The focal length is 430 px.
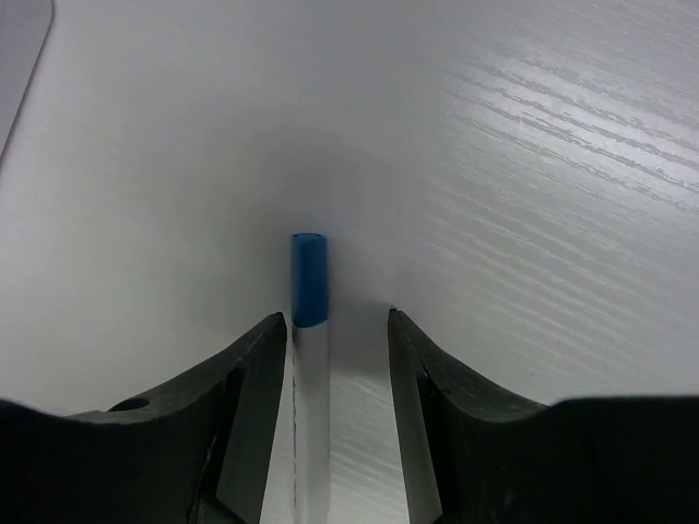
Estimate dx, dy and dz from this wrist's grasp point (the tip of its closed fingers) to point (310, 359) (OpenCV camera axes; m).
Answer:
(-0.010, 0.015, 0.006)

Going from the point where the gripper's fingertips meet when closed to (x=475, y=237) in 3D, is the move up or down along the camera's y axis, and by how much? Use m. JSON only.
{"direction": "up", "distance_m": 0.028}

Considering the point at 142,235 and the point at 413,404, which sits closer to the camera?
the point at 413,404

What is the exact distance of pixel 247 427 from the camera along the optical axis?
3.52 inches

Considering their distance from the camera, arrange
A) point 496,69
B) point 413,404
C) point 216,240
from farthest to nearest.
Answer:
1. point 216,240
2. point 496,69
3. point 413,404

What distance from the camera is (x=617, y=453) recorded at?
3.1 centimetres

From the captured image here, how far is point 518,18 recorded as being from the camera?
12.4cm

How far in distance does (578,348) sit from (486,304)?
35 millimetres

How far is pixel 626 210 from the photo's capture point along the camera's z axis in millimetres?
133

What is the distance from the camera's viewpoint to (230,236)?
15.0 cm

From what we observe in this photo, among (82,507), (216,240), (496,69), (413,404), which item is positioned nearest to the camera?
(82,507)

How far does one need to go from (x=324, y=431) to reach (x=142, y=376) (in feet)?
0.24

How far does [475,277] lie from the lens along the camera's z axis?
14.3cm

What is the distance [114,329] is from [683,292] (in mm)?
199

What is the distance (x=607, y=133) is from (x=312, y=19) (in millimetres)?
95

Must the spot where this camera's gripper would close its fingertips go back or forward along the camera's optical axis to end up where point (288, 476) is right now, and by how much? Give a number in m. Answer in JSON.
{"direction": "forward", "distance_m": 0.022}

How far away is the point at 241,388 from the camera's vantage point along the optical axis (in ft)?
0.28

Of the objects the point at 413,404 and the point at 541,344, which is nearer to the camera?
the point at 413,404

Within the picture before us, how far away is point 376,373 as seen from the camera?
0.511 feet

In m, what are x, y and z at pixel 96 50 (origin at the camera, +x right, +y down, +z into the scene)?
(-0.084, -0.070, 0.140)

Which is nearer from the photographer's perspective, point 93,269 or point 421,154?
point 421,154

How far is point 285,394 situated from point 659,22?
0.17 metres

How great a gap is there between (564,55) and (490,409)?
0.11 m

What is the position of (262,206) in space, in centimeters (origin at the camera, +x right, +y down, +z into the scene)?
(-3.0, -2.0, 14.6)

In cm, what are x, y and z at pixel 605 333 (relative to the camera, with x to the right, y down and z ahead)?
(8.4, 2.3, 14.2)

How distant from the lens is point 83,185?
0.15m

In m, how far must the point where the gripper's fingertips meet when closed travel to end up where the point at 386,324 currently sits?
0.02
